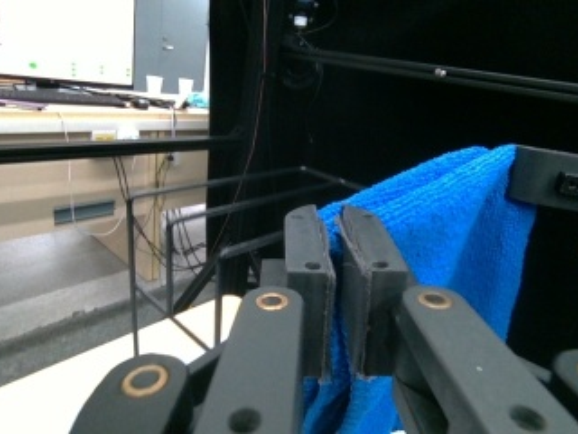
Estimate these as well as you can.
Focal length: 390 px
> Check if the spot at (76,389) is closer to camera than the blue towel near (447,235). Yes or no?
No
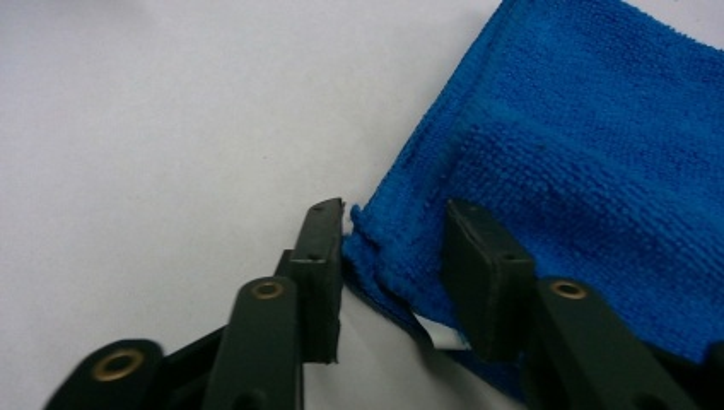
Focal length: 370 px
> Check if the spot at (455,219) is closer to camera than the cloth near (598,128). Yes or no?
Yes
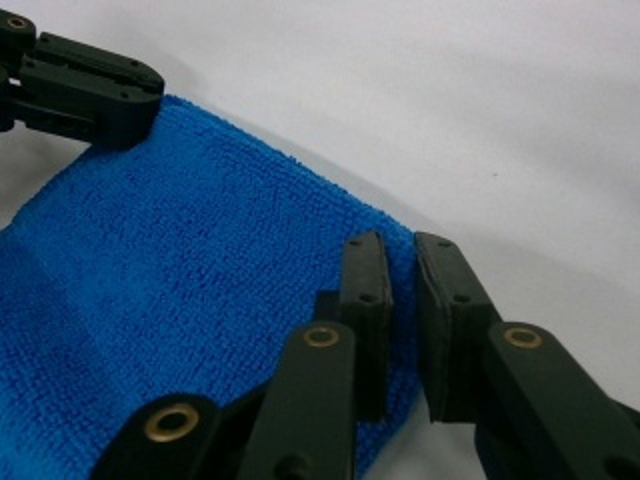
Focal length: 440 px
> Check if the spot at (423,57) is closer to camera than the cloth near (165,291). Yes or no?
No
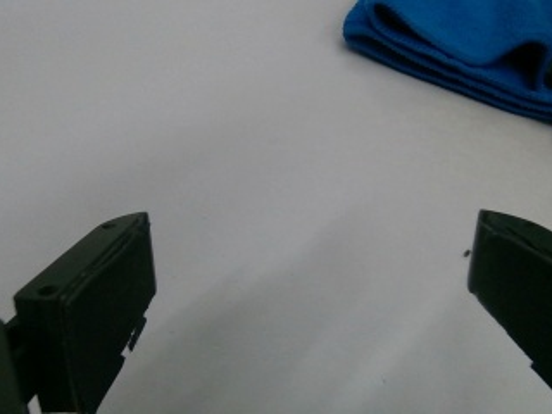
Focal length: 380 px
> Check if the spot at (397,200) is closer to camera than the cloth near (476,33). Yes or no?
Yes
